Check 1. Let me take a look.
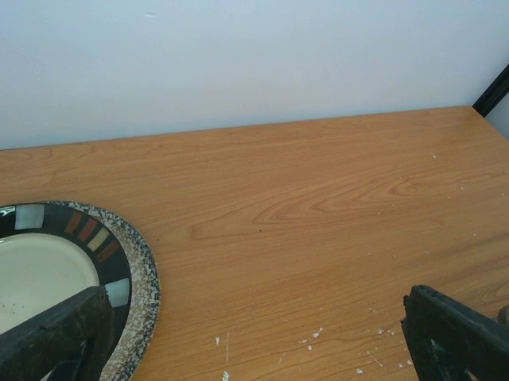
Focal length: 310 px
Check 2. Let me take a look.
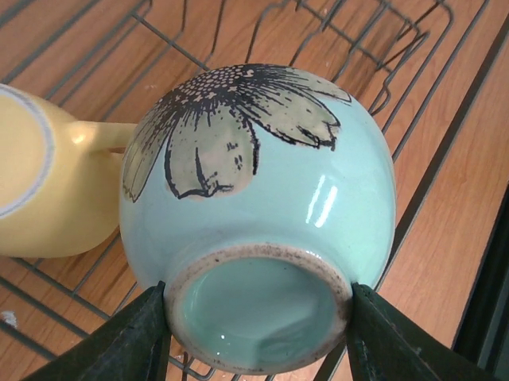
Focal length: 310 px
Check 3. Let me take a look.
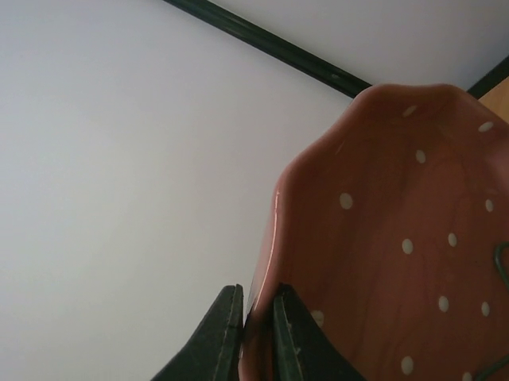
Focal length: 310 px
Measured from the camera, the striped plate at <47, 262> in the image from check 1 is 32 cm away.
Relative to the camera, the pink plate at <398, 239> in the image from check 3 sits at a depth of 13 cm.
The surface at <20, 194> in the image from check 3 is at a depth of 54 cm.
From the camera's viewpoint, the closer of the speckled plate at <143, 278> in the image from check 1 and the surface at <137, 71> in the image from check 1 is the speckled plate at <143, 278> in the image from check 1.
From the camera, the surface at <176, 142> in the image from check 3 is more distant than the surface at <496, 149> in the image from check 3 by 44 cm.
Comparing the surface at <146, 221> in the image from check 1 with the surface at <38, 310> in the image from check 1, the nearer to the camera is the surface at <38, 310> in the image from check 1.
